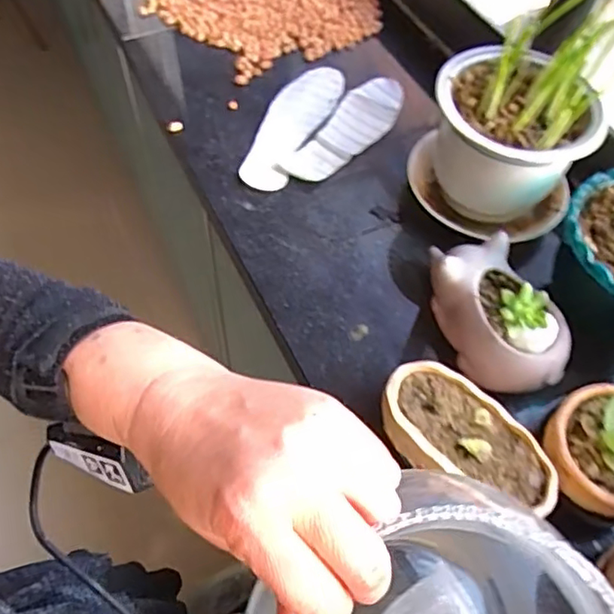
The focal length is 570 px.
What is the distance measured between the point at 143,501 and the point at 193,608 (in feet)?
0.648

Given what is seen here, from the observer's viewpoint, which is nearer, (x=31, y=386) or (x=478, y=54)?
(x=31, y=386)

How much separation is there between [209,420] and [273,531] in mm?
55

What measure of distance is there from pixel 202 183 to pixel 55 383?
0.406 meters

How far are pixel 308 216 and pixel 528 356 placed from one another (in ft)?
0.879

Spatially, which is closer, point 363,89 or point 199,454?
point 199,454

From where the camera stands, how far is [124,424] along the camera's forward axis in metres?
0.253

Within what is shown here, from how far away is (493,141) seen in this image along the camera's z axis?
1.680 feet

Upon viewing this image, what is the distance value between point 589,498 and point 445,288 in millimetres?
204

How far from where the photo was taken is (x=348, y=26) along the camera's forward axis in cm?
77.7

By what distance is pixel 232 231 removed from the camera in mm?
606

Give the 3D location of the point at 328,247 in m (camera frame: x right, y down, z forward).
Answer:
(0.022, -0.062, 0.596)

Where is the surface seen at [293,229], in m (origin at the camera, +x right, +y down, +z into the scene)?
(-0.014, -0.082, 0.607)

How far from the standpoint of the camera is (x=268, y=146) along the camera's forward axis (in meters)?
0.662

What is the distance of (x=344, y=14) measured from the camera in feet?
2.584

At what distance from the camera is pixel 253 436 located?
0.220 metres

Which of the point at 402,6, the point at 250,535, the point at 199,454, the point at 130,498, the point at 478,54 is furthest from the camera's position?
the point at 130,498

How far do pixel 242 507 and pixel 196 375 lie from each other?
3.02 inches

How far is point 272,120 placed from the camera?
686 millimetres

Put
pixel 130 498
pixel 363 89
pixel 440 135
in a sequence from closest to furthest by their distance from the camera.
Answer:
pixel 440 135 < pixel 363 89 < pixel 130 498

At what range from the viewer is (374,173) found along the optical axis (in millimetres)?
650

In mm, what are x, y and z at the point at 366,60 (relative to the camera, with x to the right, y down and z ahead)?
(78, -323, 751)

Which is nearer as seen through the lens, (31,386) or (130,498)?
(31,386)
